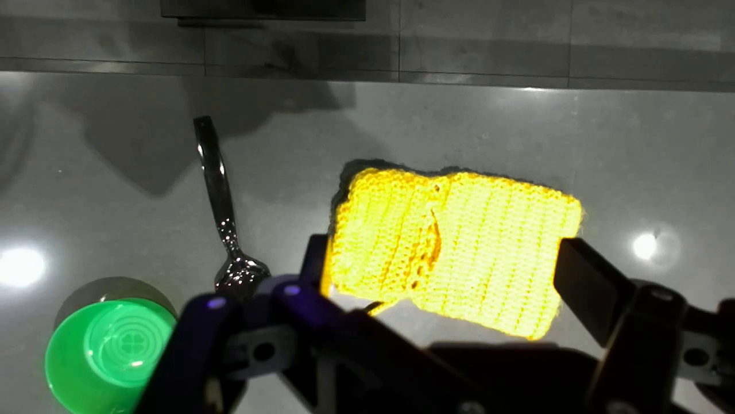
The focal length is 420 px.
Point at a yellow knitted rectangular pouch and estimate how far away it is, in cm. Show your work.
Pixel: (445, 243)
Edge pixels: (435, 312), (468, 172)
Size in the image = √((468 − 435)² + (312 − 172)²) = 144 px
Actual size ≈ 15.5 cm
Distance = focal length × actual size ÷ size in the image = 420 × 15.5 ÷ 144 = 45.2 cm
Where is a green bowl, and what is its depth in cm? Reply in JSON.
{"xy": [108, 341], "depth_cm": 43.1}
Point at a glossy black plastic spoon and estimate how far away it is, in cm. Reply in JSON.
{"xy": [246, 271], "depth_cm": 43.9}
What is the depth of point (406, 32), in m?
1.331
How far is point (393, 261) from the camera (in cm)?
44.6
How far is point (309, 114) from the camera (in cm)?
44.2
